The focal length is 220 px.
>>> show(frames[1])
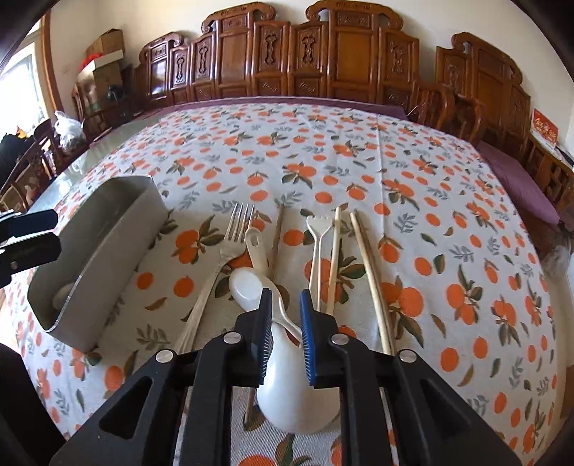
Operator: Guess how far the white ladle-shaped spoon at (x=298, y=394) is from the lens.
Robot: 10.4 cm.
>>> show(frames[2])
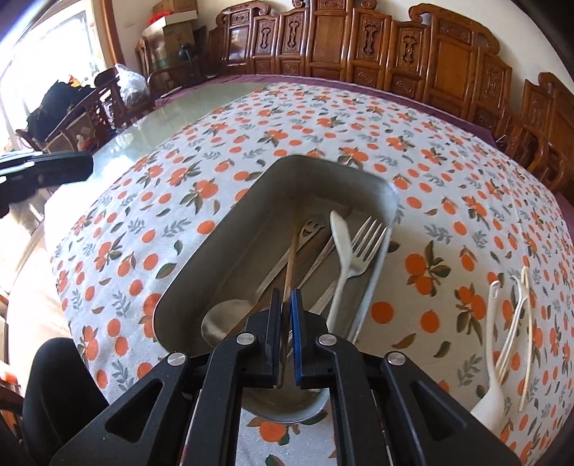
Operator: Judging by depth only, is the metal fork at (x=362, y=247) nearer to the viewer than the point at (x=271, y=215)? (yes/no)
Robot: Yes.
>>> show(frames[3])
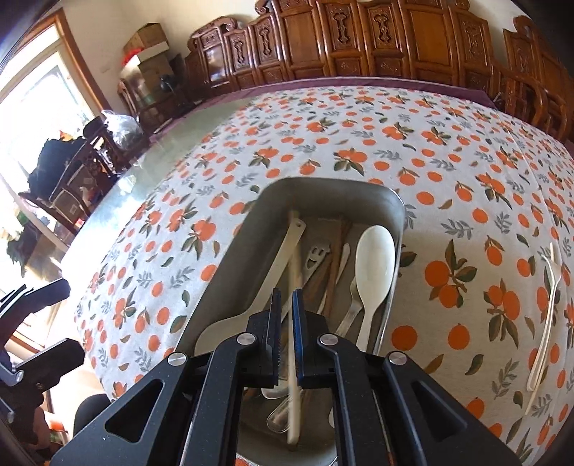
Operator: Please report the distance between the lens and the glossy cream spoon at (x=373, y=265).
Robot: 16.0 cm.
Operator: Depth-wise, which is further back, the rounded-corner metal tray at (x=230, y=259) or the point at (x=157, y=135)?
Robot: The point at (x=157, y=135).
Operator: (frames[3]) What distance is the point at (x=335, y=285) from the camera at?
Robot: 18.0 cm.
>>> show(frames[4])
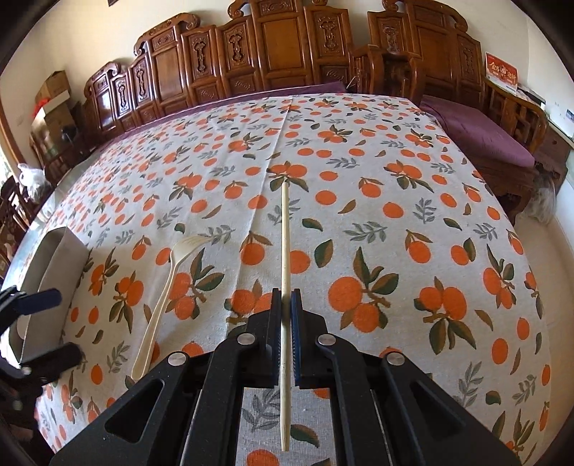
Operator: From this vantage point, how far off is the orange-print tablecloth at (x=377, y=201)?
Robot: 20.1 cm.
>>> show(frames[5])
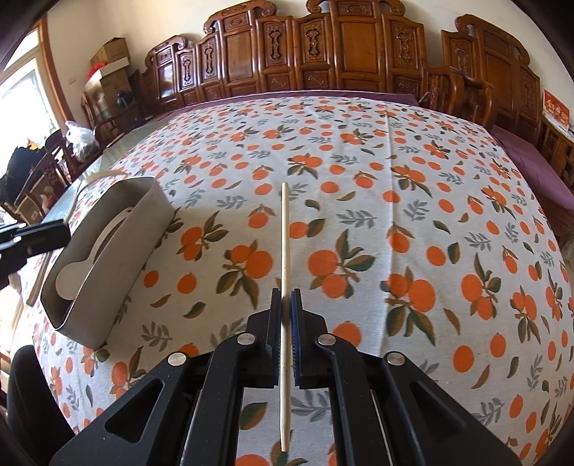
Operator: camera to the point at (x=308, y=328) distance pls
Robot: 9.0 cm.
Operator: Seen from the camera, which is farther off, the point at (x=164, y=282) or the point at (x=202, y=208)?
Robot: The point at (x=202, y=208).
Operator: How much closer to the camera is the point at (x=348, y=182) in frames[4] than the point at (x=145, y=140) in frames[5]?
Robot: 32.3 cm.
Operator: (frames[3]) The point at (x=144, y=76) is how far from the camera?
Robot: 110.1 cm.
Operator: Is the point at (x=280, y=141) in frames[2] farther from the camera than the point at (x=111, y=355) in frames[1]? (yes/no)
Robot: Yes.
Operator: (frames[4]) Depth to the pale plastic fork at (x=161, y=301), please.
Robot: 16.5 cm.
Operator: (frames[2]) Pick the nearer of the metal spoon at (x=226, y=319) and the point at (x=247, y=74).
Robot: The metal spoon at (x=226, y=319).
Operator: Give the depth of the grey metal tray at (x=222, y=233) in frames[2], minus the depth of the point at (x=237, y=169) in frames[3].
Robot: -16.8 cm.
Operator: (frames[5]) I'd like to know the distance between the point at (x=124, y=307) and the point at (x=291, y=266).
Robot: 17.6 cm.
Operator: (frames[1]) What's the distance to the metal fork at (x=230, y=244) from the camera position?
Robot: 21.2 cm.
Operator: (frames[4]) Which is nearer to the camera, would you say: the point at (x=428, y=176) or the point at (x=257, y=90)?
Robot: The point at (x=428, y=176).
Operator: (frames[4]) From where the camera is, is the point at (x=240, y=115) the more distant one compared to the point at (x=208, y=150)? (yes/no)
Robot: Yes.
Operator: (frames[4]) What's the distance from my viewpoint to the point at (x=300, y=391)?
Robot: 11.3 cm.
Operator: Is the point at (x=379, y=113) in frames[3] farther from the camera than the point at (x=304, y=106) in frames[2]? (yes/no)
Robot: No.
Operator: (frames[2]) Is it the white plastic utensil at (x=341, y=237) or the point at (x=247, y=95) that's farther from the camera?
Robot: The point at (x=247, y=95).
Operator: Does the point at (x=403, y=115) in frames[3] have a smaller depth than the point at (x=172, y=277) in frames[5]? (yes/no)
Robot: No.
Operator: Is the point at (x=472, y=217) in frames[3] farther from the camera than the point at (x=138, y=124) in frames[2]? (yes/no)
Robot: No.
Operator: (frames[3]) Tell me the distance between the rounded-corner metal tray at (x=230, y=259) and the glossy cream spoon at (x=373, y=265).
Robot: 11.1 cm.
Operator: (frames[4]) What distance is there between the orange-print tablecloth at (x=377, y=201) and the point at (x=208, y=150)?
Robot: 27.3 cm.
